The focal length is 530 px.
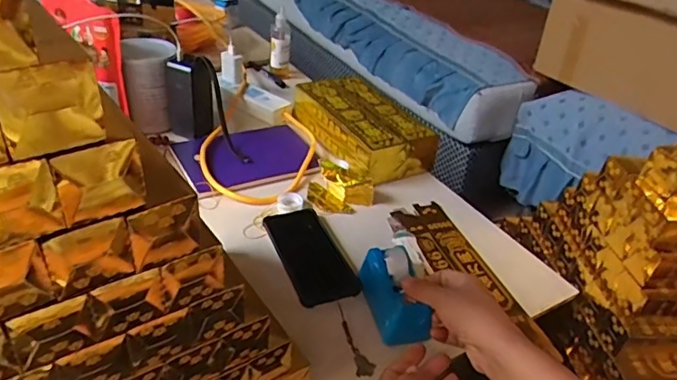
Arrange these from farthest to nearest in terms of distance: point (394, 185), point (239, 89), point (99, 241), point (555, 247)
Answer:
point (239, 89) > point (394, 185) > point (555, 247) > point (99, 241)

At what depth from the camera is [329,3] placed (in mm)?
2053

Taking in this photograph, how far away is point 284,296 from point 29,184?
15.65 inches

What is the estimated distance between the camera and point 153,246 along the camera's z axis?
12.50 inches

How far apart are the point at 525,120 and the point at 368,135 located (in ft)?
2.699

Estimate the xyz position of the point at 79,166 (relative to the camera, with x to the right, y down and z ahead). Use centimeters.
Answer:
(-13.1, -1.2, 26.6)

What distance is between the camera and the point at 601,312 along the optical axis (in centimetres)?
65.1

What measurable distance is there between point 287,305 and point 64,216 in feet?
1.207

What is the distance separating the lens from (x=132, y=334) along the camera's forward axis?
343 mm

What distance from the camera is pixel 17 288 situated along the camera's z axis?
0.910ft

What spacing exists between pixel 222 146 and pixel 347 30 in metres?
1.219

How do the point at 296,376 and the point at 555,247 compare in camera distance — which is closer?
the point at 296,376

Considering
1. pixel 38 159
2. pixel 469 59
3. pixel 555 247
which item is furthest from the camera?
pixel 469 59

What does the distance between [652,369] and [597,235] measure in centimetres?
16.7

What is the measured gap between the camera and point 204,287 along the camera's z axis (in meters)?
0.360

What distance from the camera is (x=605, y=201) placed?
2.185ft

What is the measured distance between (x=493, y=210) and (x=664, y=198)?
108.8 centimetres

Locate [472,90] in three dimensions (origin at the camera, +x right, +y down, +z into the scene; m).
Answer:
(0.369, -0.272, 1.442)

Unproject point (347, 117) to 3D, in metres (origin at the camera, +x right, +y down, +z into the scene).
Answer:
(0.014, -0.121, 0.874)

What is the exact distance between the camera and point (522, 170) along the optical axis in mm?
1556

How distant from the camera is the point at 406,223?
75.6 cm

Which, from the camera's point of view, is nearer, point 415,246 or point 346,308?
point 346,308

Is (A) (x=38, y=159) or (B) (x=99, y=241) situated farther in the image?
(B) (x=99, y=241)
